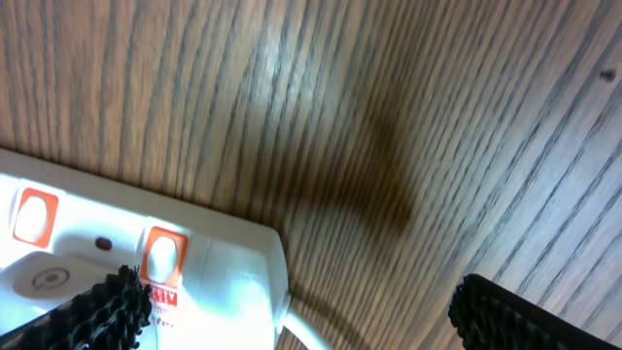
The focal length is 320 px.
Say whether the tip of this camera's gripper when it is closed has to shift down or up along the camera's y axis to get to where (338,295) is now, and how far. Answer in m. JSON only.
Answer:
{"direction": "down", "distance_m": 0.019}

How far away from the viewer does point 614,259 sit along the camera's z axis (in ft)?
0.374

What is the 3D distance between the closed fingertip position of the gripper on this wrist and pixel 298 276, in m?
0.046

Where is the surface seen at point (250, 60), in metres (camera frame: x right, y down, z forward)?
(-0.021, -0.040, 0.112)

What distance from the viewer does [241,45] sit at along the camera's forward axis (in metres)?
0.111

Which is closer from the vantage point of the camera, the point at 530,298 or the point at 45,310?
the point at 45,310

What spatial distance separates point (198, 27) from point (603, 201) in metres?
0.153

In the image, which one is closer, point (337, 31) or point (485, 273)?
point (337, 31)

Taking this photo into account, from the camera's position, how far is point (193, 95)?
120 mm

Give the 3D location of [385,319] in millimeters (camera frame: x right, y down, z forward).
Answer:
(34, 65, 139)

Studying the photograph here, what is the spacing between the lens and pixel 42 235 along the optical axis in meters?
0.122

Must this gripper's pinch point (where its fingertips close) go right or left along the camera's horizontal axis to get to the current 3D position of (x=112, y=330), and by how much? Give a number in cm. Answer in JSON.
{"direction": "left", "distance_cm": 4.9}

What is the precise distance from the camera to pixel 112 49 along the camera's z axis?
11.9 centimetres

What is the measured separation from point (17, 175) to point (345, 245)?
0.135 meters

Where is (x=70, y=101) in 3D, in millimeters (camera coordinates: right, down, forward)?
(-99, -30, 129)

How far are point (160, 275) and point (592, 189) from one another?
0.157 meters

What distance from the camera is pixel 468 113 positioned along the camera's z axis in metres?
0.106

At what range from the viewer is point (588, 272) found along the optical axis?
0.384ft

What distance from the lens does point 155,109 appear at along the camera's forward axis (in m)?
0.124

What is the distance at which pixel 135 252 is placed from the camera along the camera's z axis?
0.118 m

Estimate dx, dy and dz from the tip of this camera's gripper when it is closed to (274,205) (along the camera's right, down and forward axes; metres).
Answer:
(-0.014, -0.022, 0.035)

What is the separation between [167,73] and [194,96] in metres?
0.013

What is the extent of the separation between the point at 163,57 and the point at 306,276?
105mm

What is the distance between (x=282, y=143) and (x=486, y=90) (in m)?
0.072

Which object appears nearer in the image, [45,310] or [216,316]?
[45,310]
